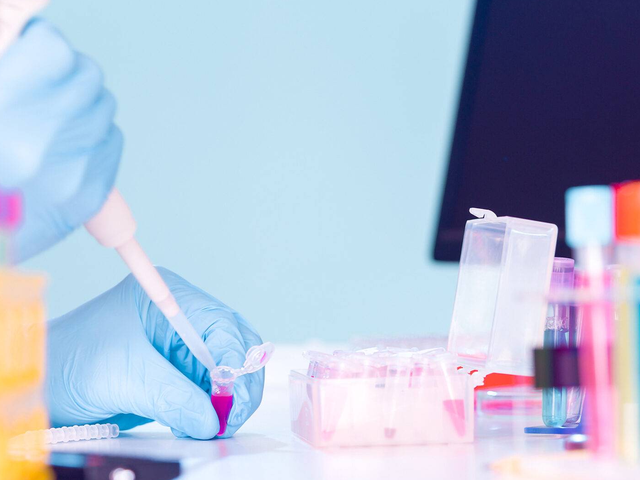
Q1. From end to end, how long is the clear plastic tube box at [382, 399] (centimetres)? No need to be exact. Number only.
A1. 9

